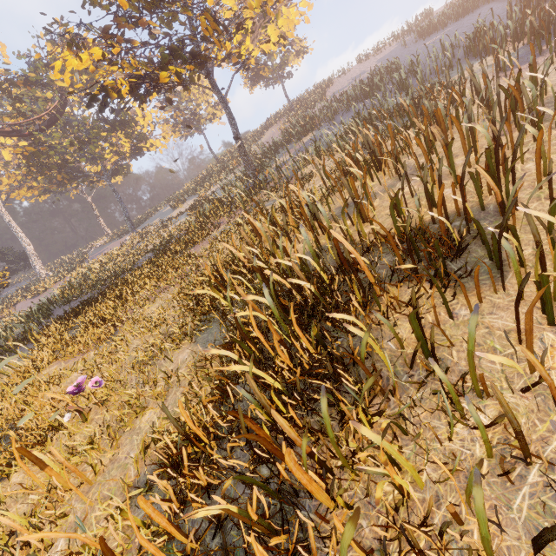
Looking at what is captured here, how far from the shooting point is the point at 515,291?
2969mm

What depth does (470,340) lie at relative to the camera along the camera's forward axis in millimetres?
2119

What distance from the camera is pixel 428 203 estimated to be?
4539 mm

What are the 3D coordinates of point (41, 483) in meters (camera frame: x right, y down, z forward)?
(-3.81, 3.31, 4.48)

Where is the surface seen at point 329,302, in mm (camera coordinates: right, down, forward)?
(797, 382, 4285)

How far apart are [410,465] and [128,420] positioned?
506cm

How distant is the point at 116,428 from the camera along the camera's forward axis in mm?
4914

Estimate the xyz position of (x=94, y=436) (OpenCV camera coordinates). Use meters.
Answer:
(-3.27, 2.82, 4.95)

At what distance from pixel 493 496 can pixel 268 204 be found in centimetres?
1206

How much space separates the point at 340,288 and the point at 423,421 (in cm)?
235

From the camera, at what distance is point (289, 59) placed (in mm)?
31297

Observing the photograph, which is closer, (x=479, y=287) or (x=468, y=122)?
(x=479, y=287)

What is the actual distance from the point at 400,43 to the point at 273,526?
139 ft

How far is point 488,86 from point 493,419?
346 inches

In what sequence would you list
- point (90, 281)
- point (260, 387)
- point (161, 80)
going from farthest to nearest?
point (90, 281), point (161, 80), point (260, 387)

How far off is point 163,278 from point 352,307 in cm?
937

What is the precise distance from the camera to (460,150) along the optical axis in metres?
6.58

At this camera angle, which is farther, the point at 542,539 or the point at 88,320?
the point at 88,320

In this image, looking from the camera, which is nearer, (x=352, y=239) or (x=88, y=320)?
(x=352, y=239)

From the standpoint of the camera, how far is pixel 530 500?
5.80 ft

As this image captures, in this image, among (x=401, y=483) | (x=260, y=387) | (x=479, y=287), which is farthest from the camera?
(x=260, y=387)

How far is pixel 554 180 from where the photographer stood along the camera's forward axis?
4.05 m

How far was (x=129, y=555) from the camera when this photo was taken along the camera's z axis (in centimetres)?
297
